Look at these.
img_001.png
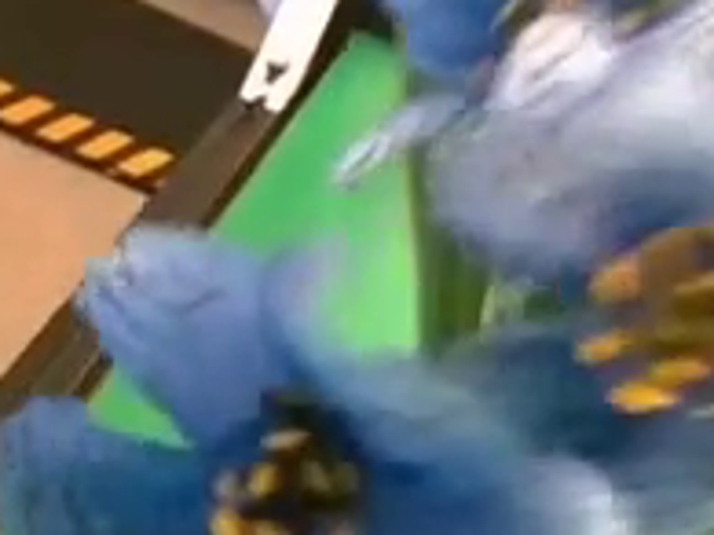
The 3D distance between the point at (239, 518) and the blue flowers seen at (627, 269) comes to 0.03 m.
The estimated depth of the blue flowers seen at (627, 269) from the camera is 0.07 m.
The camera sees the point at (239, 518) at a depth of 0.07 m.
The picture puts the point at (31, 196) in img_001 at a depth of 1.76 m.
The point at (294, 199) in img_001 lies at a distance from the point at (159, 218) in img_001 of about 0.06 m.
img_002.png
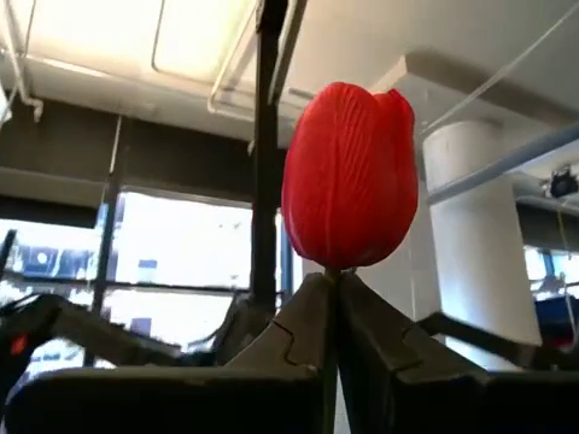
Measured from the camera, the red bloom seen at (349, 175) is 0.10 m away.
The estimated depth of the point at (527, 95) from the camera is 2.73 m.
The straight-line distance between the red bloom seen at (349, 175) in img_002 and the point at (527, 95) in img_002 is 3.24 m.
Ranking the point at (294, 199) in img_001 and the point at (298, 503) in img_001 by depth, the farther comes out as the point at (294, 199) in img_001.
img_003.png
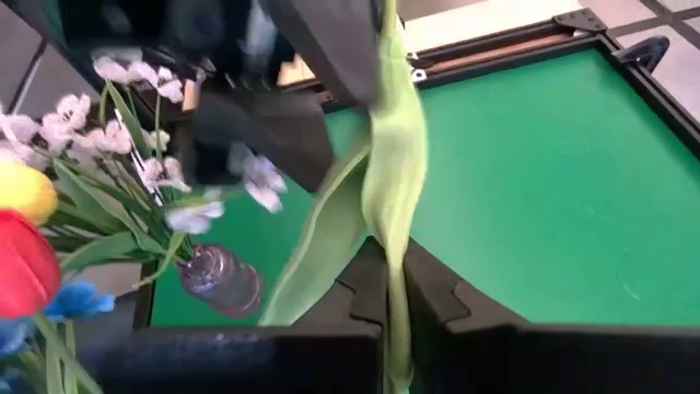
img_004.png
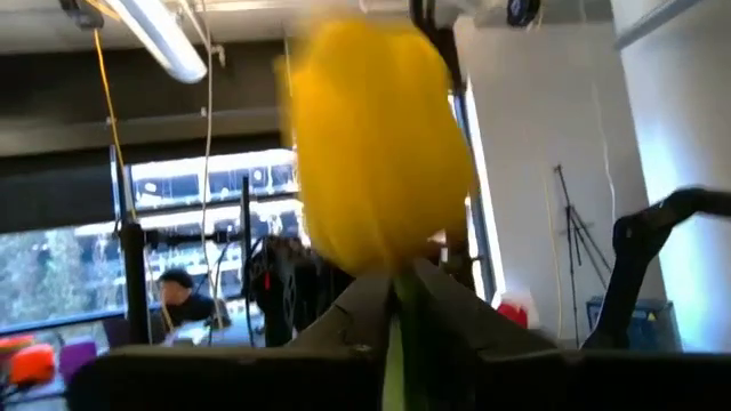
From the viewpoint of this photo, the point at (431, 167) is 0.11 m away.
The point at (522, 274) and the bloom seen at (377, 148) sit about 3.54 m from each other.
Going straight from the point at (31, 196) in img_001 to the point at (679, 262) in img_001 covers 1.76 m.
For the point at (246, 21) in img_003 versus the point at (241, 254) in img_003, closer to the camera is the point at (246, 21) in img_003.
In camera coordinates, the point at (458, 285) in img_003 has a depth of 0.07 m.
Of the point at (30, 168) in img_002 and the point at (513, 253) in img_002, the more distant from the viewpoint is the point at (30, 168) in img_002.
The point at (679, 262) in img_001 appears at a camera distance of 0.07 m.
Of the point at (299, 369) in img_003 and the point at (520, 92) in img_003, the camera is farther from the point at (520, 92) in img_003.
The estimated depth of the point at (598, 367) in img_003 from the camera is 0.03 m.
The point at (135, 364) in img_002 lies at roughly 0.43 m from the camera.
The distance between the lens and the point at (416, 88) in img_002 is 2.58 m.
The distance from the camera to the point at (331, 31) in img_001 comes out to 0.59 m.
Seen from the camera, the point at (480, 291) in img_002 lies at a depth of 2.55 m.
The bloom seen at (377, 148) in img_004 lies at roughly 0.11 m from the camera.
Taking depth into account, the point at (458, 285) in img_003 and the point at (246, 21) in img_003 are 0.13 m apart.
